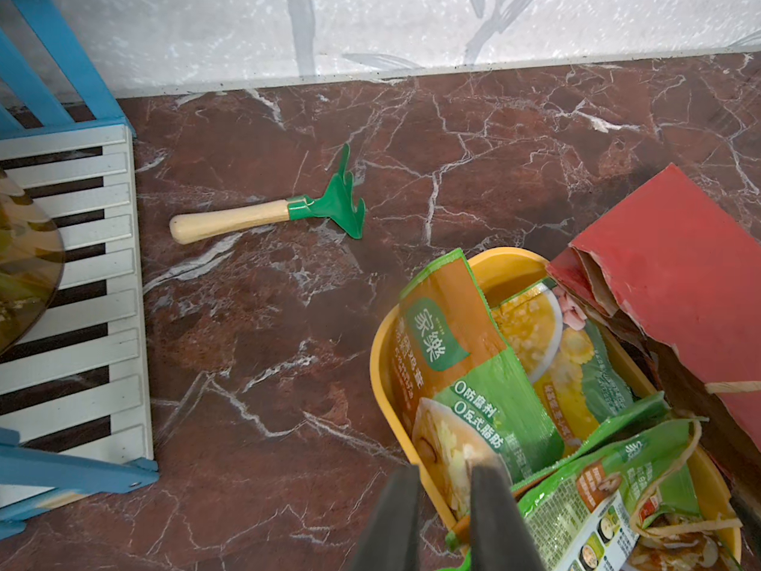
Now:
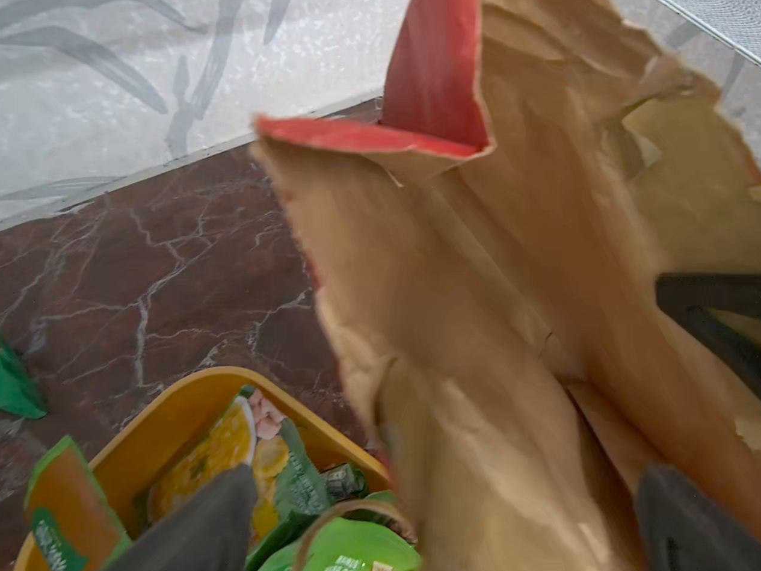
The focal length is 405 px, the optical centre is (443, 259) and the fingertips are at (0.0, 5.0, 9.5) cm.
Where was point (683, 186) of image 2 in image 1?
out of view
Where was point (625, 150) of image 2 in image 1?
out of view
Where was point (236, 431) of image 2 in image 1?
[534, 312]
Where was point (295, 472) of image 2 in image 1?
[600, 369]
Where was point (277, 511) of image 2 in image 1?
[585, 395]
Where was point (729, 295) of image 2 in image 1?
out of view
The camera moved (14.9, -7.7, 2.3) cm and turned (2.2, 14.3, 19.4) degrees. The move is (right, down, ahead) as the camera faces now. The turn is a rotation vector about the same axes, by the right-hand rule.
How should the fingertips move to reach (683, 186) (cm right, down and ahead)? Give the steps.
Match in image 1: out of view, so can't triangulate
Depth: about 14.3 cm
Right of the camera: about 8.5 cm
Down from the camera: about -2.4 cm
Offset = (right, down, depth) - fingertips = (8.5, -2.4, 14.3) - (0.0, 5.0, 9.5) = (8.5, -7.4, 4.8) cm
Is that point where the fingertips would close? no
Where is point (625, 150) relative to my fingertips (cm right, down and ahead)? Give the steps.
Match in image 1: out of view, so can't triangulate
Depth: about 14.4 cm
Right of the camera: about 6.5 cm
Down from the camera: about -3.6 cm
Offset = (right, down, depth) - fingertips = (6.5, -3.6, 14.4) - (0.0, 5.0, 9.5) = (6.5, -8.6, 4.9) cm
Is that point where the fingertips would close? no
